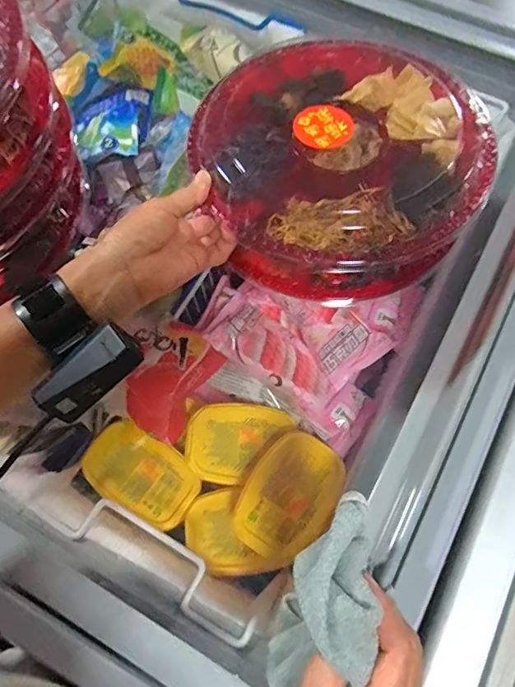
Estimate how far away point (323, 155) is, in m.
0.404
